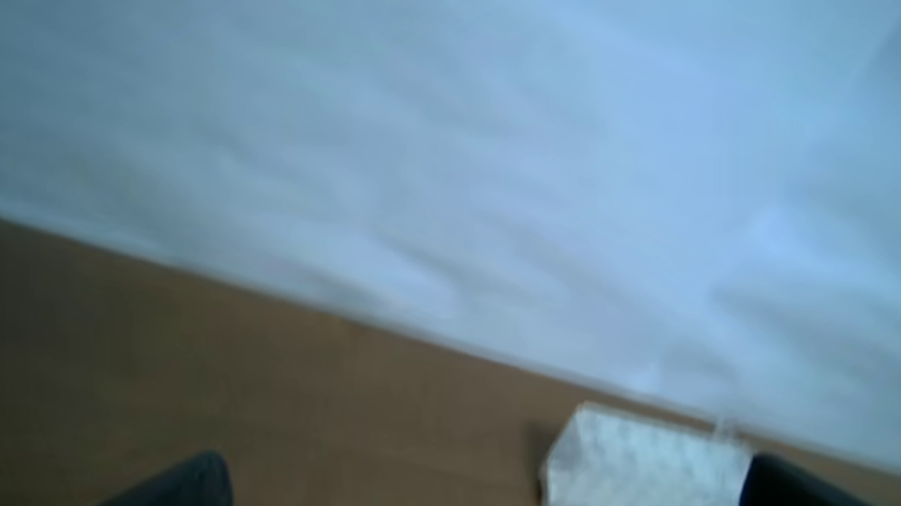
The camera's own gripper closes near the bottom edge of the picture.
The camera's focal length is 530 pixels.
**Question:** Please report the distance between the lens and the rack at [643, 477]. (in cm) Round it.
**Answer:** From where the picture was taken, the rack at [643, 477] is about 45 cm away.

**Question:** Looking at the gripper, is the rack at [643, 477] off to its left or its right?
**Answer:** Compared with the jaws, the rack at [643, 477] is off to the right.

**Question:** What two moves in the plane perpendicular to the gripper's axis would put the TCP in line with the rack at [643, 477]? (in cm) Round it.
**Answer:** To line the gripper up with the rack at [643, 477] in its own frame, it should move 12 cm right and 27 cm down.

